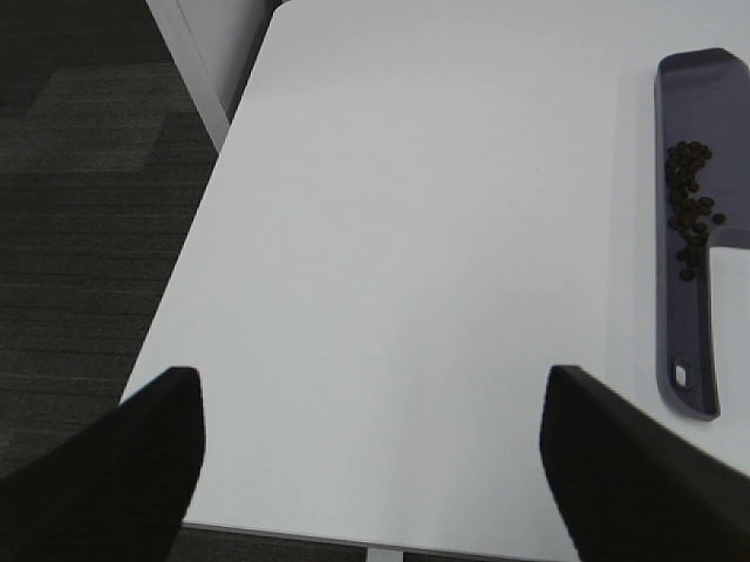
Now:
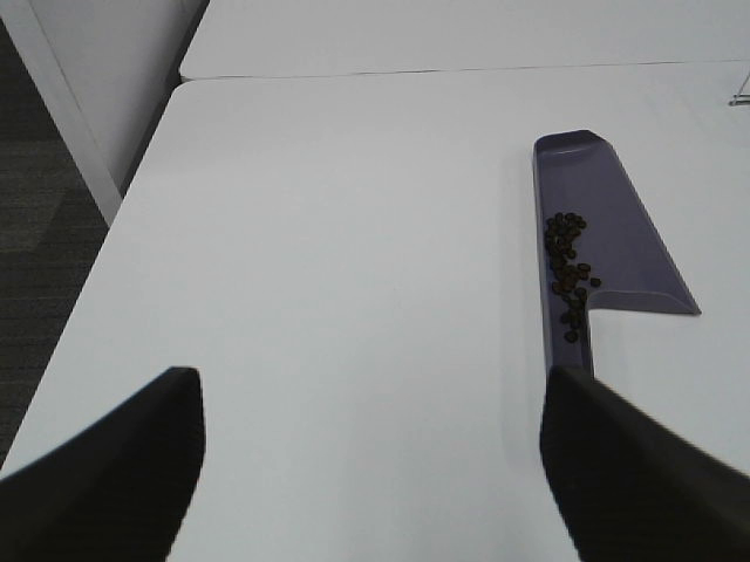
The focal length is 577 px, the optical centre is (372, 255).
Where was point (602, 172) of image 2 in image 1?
[735, 97]
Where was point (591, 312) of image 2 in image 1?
[712, 249]
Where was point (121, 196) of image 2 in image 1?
[228, 120]
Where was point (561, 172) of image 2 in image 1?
[688, 96]
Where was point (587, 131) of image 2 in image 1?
[721, 49]
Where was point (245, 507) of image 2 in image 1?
[352, 417]
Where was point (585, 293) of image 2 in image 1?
[706, 229]
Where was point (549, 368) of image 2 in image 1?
[661, 305]
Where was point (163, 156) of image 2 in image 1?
[267, 79]
